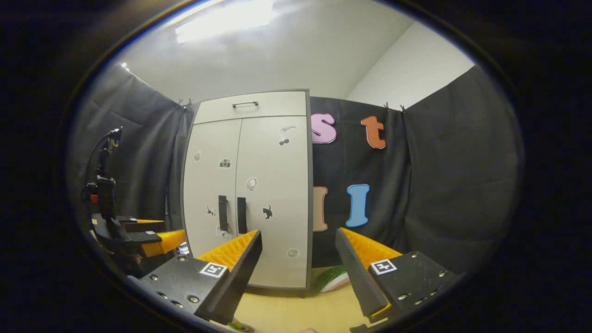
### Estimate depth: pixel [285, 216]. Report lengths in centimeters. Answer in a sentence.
Seen from the camera, pixel [285, 216] lies at a depth of 48.7 centimeters.

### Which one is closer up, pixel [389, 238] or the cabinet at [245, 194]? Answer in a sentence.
Between pixel [389, 238] and the cabinet at [245, 194], the one closer to the camera is the cabinet at [245, 194].

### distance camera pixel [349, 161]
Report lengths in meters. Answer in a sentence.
The distance from the camera to pixel [349, 161] is 0.892 meters.

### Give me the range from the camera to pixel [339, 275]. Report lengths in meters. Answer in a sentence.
The camera sees pixel [339, 275] at a depth of 0.575 meters.

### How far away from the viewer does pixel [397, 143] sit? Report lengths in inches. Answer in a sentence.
Pixel [397, 143] has a depth from the camera of 36.9 inches.

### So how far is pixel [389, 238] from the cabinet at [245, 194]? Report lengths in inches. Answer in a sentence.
Pixel [389, 238] and the cabinet at [245, 194] sit about 40.8 inches from each other.

